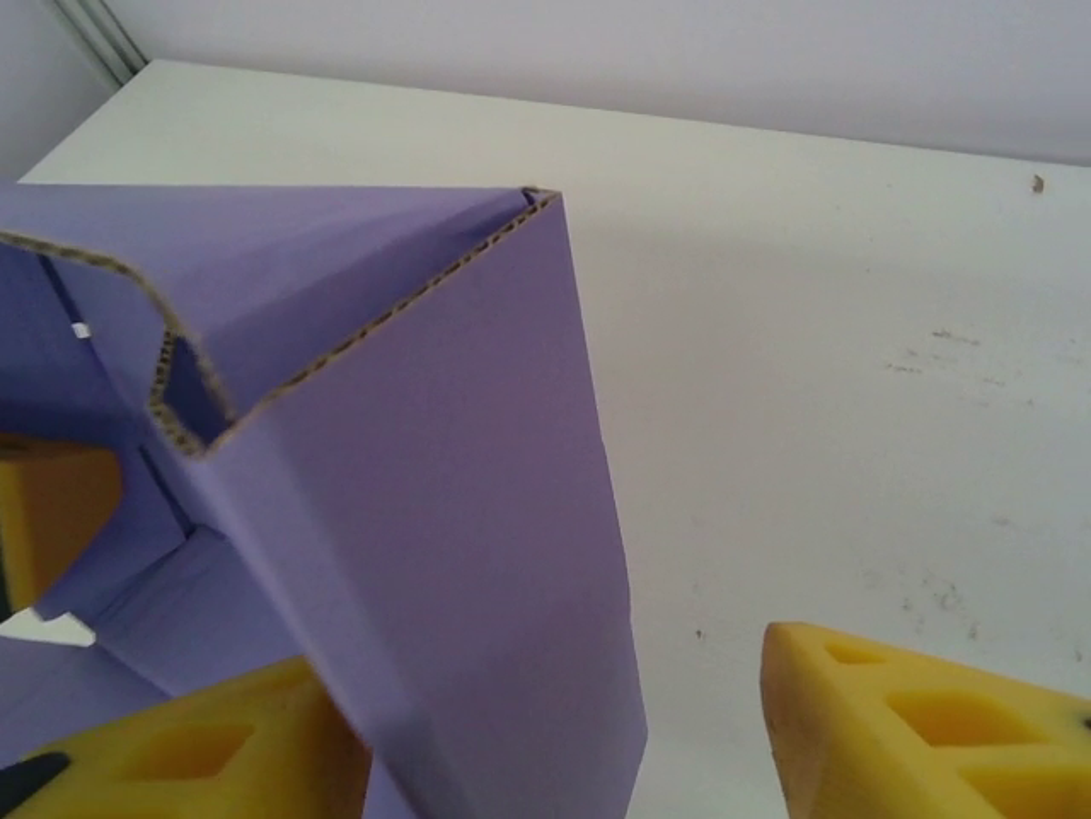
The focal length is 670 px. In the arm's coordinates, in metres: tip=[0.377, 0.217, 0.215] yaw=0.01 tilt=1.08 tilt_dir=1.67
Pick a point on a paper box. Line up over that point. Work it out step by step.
Paper box: pixel (427, 444)
Going straight down, the gripper lands at: (638, 795)
Error right in the image ≈ -0.006 m
Error up in the image ≈ 0.010 m
Image right, in the arm's axes = (cos(yaw), sin(yaw)) = (cos(0.01), sin(0.01)) = (1.000, 0.010)
Image up, in the arm's axes = (-sin(yaw), cos(yaw)) = (-0.010, 1.000)
Move = error right · image right + error up · image up = -0.006 · (1.000, 0.010) + 0.010 · (-0.010, 1.000) = (-0.006, 0.010) m
Goal = tip + move = (0.377, 0.217) + (-0.006, 0.010) = (0.371, 0.227) m
Distance to move = √((-0.006)² + 0.010²) = 0.012 m
Lined up to begin with (within 0.02 m)? 0.012 < 0.02, so yes
